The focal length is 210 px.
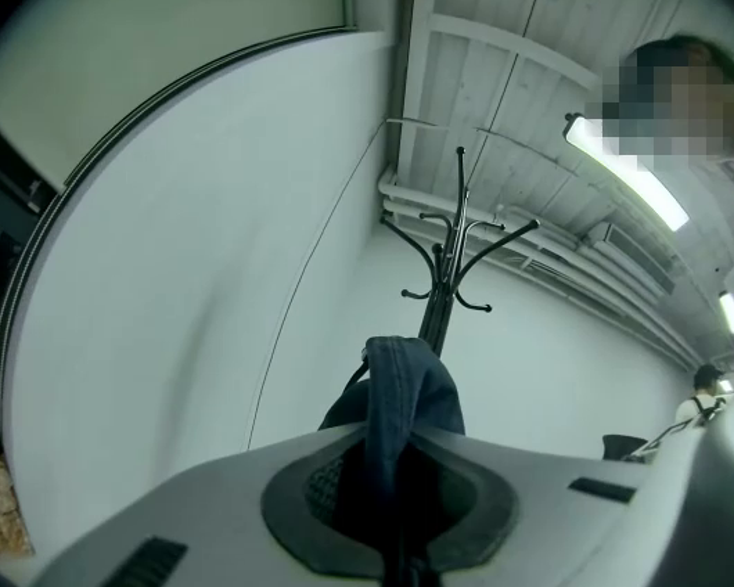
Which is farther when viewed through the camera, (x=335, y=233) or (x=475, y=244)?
(x=475, y=244)

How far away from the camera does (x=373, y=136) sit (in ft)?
4.074

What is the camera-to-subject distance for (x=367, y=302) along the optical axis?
1735 mm

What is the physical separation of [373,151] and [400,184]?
0.475 meters

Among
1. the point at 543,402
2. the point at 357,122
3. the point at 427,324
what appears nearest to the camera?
the point at 427,324

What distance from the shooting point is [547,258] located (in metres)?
1.517

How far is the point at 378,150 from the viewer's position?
1.422 metres

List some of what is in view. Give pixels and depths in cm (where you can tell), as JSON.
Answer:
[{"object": "blue fabric", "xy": [412, 375]}, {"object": "stand", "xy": [449, 273], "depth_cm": 46.6}]

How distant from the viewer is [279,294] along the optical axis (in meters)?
0.867

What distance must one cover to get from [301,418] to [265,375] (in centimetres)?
74.6

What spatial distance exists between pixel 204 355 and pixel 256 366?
324 mm

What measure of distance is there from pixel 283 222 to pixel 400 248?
4.392 ft

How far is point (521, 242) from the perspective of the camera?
1.581 metres

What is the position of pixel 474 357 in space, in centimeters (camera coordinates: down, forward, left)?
(52.2, 154.3, -88.6)

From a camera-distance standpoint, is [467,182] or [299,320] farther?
[467,182]

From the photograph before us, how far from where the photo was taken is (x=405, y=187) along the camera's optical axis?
175.2cm

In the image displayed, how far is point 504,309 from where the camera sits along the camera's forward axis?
168.6 centimetres

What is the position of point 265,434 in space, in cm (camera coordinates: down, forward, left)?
(79.5, 98.6, 60.1)
